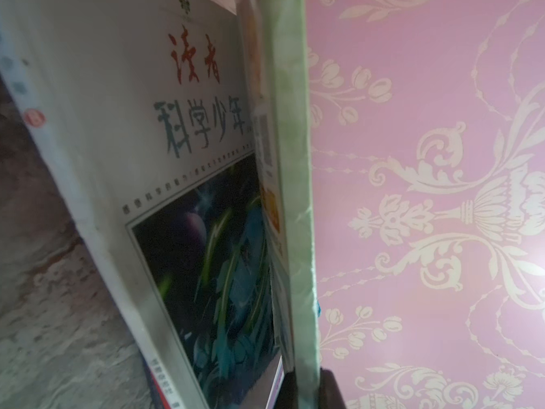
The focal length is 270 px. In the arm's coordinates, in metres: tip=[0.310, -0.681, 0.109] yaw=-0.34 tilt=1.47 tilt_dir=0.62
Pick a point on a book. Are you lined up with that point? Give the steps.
Book: at (187, 196)
Going straight down, the gripper lands at: (167, 383)
Offset right in the image ≈ -0.016 m (measured parallel to the ground, though from here the point appears right of the landing spot)
Offset up in the image ≈ 0.069 m
Image right, in the arm's axes = (cos(yaw), sin(yaw)) = (cos(-0.34), sin(-0.34)) = (0.943, -0.333)
Image up, in the arm's axes = (-sin(yaw), cos(yaw)) = (0.333, 0.943)
Move = offset right × image right + offset up × image up = -0.016 × (0.943, -0.333) + 0.069 × (0.333, 0.943) = (0.008, 0.070) m
New position = tip + move = (0.310, -0.681) + (0.008, 0.070) = (0.318, -0.611) m
Distance to move = √(0.008² + 0.070²) = 0.070 m
Lined up (within 0.02 m)? 0.070 ≥ 0.02, so no
